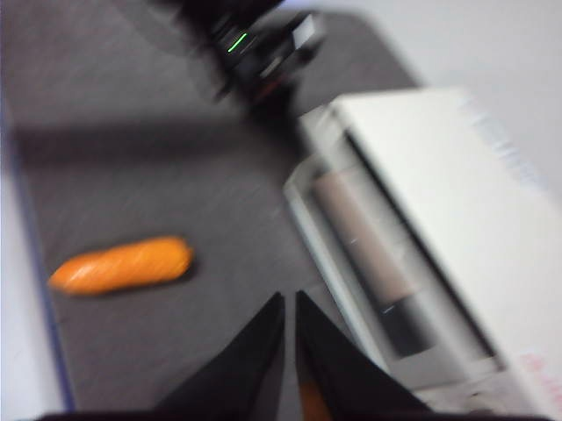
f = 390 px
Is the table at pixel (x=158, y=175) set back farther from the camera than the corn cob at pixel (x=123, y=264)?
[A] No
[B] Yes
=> B
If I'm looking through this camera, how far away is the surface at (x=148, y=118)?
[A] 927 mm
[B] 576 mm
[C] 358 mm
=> B
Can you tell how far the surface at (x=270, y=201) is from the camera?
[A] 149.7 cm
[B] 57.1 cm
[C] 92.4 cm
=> B
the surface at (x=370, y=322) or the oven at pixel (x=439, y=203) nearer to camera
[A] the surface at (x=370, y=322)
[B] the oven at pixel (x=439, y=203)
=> B
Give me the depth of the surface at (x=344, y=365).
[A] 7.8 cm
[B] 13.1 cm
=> A
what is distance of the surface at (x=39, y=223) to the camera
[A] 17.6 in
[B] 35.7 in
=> A
